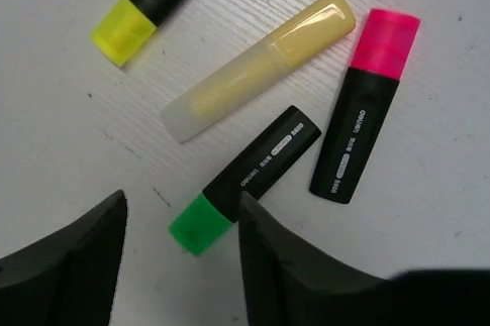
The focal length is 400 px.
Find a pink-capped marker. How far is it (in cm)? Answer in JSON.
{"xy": [385, 43], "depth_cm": 20.1}
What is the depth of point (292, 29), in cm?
20.7
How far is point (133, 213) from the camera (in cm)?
25.5
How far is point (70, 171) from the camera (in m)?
0.258
